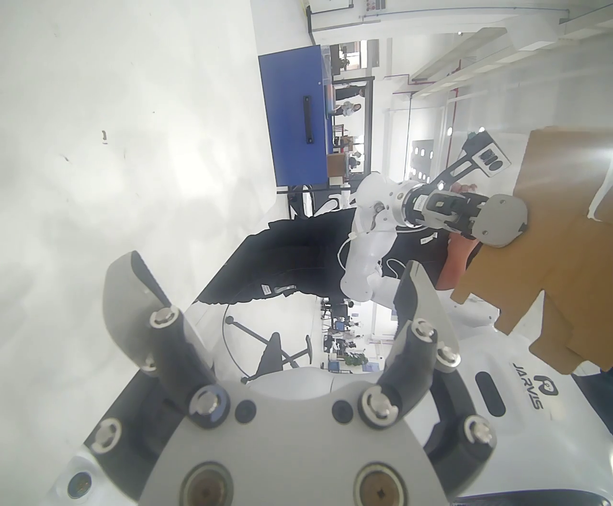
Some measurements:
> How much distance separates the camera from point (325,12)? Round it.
Point (325,12) sits about 453 centimetres away.
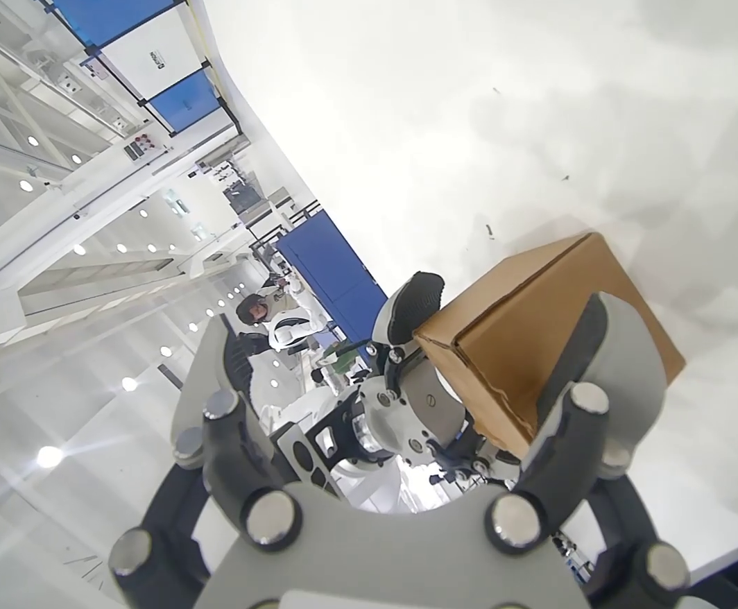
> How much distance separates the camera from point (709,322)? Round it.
Point (709,322) sits about 12 centimetres away.
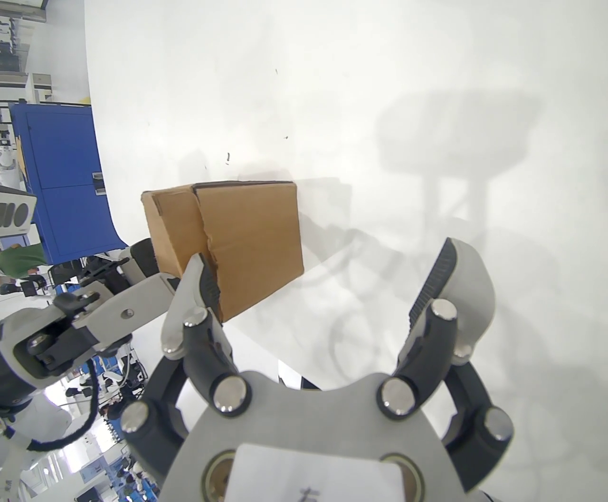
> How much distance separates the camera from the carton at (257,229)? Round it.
The carton at (257,229) sits about 15 centimetres away.
